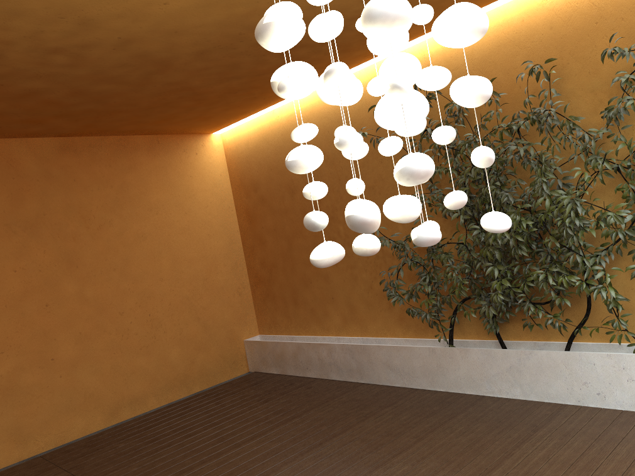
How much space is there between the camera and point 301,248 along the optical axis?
6266 millimetres

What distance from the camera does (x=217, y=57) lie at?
4.19 m

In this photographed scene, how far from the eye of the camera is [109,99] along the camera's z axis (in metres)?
4.72

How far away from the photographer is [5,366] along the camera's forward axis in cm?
515

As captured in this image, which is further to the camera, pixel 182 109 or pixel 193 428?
pixel 182 109

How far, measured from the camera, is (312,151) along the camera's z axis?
62.4 inches

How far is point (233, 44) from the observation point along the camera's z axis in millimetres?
3991

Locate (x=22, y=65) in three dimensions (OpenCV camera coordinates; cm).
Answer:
(-193, -112, 364)

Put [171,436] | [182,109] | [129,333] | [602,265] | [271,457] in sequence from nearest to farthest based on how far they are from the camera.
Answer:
[602,265]
[271,457]
[171,436]
[182,109]
[129,333]

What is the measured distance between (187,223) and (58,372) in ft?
6.92

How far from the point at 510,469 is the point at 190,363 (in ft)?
13.4

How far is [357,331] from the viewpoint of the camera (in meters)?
5.82

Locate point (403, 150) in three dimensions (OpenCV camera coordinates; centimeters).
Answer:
(78, -79, 505)

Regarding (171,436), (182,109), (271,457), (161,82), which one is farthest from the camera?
(182,109)

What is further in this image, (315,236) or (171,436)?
(315,236)

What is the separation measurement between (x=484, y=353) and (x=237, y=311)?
3376mm

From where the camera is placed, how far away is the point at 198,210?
264 inches

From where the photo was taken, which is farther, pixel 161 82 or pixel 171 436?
pixel 171 436

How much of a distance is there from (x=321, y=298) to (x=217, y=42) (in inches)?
123

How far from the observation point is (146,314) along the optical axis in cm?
611

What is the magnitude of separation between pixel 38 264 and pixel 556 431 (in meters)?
4.74

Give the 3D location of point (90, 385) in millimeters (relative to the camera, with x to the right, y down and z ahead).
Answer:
(-2293, 1491, 5633)

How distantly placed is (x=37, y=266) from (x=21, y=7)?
3.17 meters
